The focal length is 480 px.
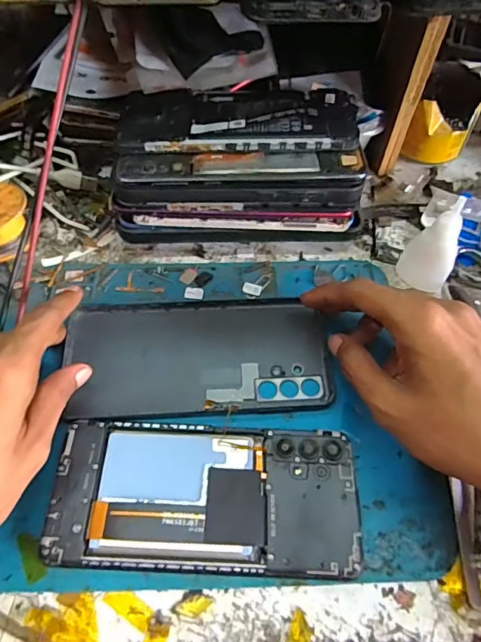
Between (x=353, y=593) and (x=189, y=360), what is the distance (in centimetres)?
15.1

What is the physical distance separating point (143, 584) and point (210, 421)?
8.6 centimetres

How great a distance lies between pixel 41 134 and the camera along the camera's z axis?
0.369 m

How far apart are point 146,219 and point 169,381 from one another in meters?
0.111

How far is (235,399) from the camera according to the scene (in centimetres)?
28.9

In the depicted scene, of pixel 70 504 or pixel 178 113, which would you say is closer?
pixel 70 504

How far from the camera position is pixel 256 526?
24.7 cm

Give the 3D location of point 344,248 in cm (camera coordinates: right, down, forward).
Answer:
(7.7, -5.4, 35.4)

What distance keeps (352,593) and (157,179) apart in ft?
0.814

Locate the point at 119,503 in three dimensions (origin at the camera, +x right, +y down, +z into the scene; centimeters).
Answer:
(-6.3, 9.3, 25.0)

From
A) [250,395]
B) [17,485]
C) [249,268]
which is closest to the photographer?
[17,485]

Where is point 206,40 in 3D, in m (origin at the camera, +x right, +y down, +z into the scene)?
(-0.026, -0.207, 0.343)

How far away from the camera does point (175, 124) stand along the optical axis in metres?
0.308

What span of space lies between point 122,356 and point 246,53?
9.65 inches

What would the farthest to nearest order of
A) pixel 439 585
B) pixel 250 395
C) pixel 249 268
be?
pixel 249 268
pixel 250 395
pixel 439 585

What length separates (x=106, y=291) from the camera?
0.328m

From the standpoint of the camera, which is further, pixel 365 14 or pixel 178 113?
pixel 178 113

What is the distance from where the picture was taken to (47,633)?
229mm

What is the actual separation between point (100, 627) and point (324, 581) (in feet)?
0.354

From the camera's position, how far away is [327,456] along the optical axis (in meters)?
0.266

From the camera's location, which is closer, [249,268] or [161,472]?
[161,472]

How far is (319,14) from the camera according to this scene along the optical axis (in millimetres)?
242

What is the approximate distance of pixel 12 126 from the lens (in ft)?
1.220
